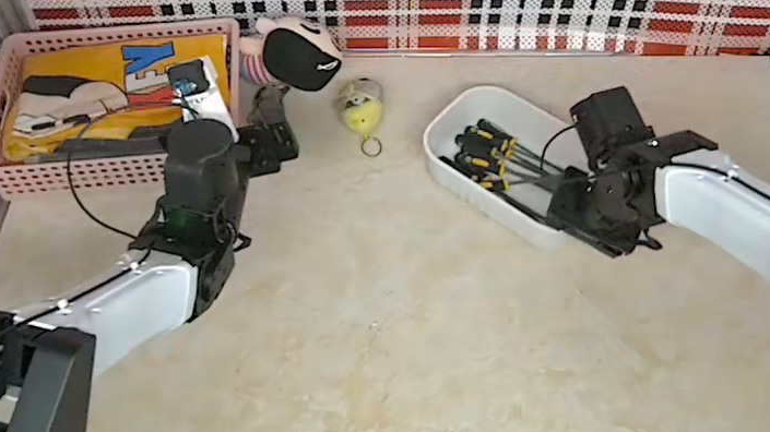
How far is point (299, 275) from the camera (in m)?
1.005
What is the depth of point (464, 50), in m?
1.297
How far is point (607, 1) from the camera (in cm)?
123.2
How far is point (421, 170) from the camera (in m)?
1.105
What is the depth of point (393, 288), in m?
0.992
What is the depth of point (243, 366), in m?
0.926
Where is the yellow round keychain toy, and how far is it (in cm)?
(359, 106), 111.7 cm
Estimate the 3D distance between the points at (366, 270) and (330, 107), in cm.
27.0
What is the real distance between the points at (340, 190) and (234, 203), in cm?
33.3
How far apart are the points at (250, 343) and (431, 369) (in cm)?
21.5
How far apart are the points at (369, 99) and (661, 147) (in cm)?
49.8
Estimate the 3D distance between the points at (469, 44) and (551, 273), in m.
0.431
